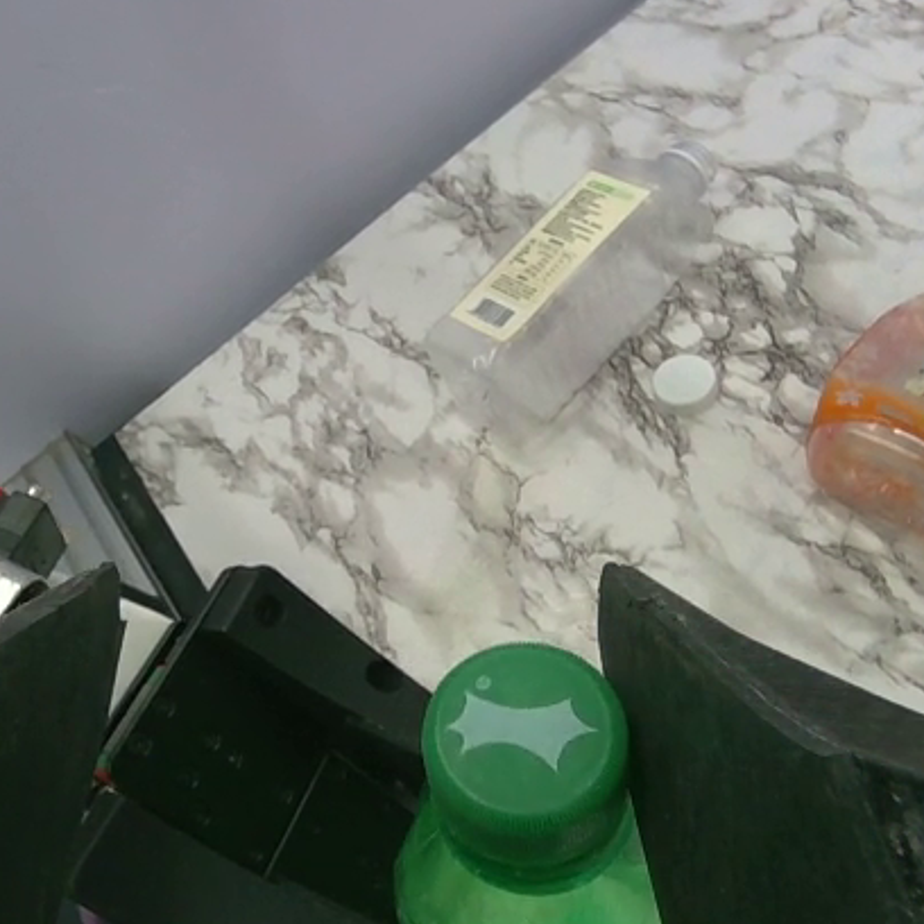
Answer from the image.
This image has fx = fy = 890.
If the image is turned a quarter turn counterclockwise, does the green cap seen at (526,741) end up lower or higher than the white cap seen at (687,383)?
lower
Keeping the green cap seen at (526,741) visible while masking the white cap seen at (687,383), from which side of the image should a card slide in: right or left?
right
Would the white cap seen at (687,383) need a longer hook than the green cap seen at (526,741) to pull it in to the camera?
yes
